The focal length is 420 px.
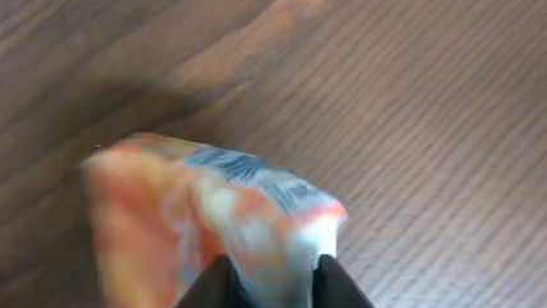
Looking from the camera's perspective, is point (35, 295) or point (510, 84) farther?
point (510, 84)

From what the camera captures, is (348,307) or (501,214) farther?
(501,214)

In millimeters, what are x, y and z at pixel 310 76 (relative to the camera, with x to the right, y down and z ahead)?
(15, -32, 171)

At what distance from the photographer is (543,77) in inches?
6.97

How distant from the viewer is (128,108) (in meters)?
0.164

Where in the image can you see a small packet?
(196, 221)

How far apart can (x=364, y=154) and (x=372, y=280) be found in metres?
0.048

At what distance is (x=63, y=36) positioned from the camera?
0.168m

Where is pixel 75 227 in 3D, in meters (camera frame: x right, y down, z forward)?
(-0.073, 0.027, 0.156)

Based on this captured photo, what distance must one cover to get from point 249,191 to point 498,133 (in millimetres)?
127

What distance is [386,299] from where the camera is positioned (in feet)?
0.517

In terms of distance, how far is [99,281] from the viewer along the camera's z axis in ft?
0.503

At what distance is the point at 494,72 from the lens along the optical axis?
0.577 ft

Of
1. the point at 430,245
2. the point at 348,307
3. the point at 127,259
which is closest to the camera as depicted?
the point at 348,307

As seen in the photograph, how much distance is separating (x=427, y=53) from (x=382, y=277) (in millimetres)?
94

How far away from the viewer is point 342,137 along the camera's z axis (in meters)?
0.167

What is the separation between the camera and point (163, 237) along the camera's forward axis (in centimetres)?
12.3

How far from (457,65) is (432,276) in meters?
0.087
